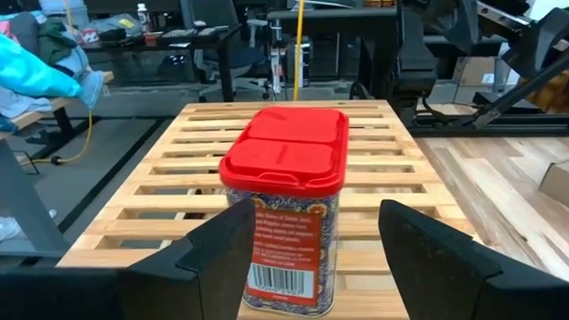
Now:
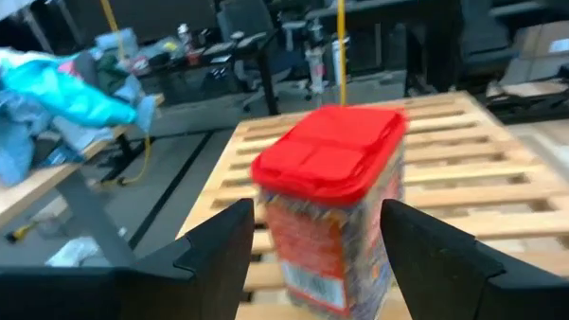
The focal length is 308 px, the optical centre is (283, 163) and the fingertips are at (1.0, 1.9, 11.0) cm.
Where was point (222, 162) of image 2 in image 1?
[157, 147]
